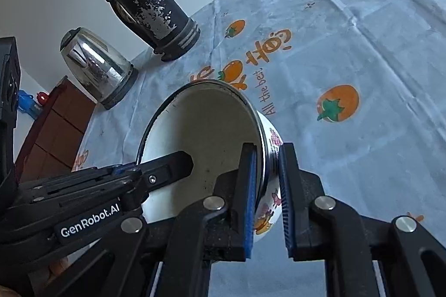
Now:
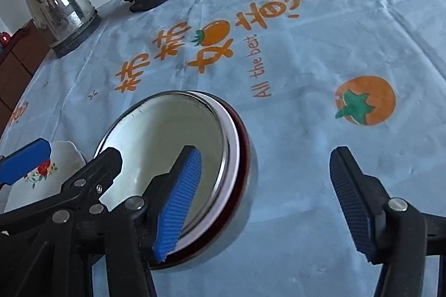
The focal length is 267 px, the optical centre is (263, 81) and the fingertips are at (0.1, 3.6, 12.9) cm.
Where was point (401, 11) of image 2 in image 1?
[367, 25]
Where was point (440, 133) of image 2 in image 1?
[391, 118]
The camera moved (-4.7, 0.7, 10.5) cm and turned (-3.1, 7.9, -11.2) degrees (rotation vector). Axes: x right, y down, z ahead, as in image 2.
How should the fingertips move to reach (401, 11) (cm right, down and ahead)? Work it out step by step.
In image 1: (367, 25)
Lens distortion: too large to triangulate
Estimated depth ≈ 28.1 cm
Right of the camera ≈ 16.5 cm
Down from the camera ≈ -8.4 cm
Offset = (right, down, depth) − fingertips = (16.5, -8.4, 28.1) − (0.1, 3.6, 12.9) = (16.4, -12.0, 15.2) cm
Between the fingers? no
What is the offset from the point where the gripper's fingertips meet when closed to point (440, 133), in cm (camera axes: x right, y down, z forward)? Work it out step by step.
In image 1: (391, 118)
Lens distortion: too large to triangulate
Estimated depth ≈ 17.2 cm
Right of the camera ≈ 13.8 cm
Down from the camera ≈ 4.0 cm
Offset = (right, down, depth) − fingertips = (13.8, 4.0, 17.2) − (0.1, 3.6, 12.9) = (13.7, 0.4, 4.3) cm
Between the fingers? no
